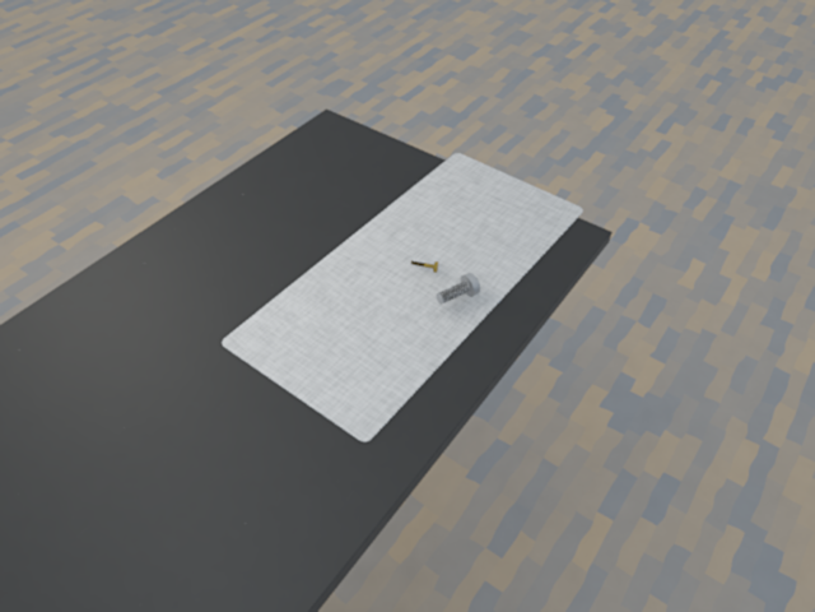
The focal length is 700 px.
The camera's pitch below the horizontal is 47°.
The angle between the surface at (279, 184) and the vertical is 90°.
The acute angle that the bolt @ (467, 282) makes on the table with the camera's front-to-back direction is 56°.
